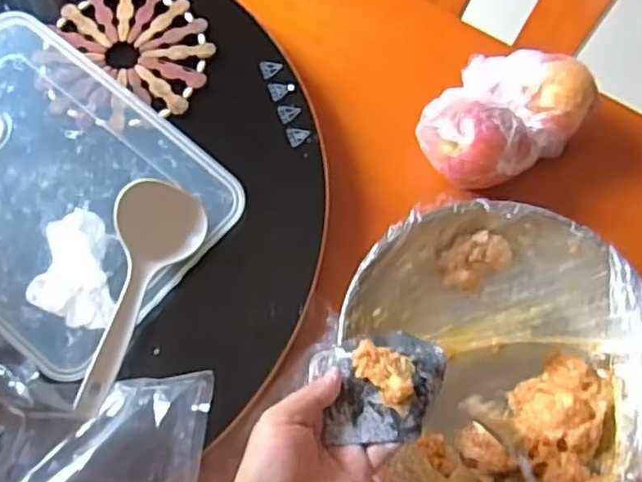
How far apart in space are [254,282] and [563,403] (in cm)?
26.9

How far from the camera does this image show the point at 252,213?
22.61 inches

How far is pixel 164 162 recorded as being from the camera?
0.58m

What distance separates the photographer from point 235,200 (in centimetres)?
57.3

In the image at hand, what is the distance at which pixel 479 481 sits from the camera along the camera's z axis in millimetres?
527

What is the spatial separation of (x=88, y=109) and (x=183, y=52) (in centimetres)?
10.9

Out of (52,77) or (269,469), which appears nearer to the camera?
(269,469)

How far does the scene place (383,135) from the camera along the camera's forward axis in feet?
2.18

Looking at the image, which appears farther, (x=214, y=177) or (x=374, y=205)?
(x=374, y=205)

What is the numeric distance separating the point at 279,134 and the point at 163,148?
0.11 meters

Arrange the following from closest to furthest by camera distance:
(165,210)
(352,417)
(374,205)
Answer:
1. (352,417)
2. (165,210)
3. (374,205)

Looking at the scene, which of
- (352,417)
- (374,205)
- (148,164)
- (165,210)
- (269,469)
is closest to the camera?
(269,469)

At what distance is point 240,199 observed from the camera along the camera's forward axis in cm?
57.6

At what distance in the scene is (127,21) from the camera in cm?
65.2

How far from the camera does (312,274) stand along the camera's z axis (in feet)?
1.84

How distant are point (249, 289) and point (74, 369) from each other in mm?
161

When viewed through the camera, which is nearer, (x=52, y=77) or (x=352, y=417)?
(x=352, y=417)

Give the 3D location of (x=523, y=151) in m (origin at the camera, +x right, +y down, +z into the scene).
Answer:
(0.177, -0.077, 0.595)

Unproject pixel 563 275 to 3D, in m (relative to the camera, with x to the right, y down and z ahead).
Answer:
(0.205, 0.030, 0.568)

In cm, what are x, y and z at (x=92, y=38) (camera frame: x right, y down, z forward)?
(-22.9, -20.2, 64.2)

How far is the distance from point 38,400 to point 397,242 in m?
0.32

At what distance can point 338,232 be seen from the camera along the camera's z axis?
0.60m

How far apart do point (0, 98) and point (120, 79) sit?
0.12 m
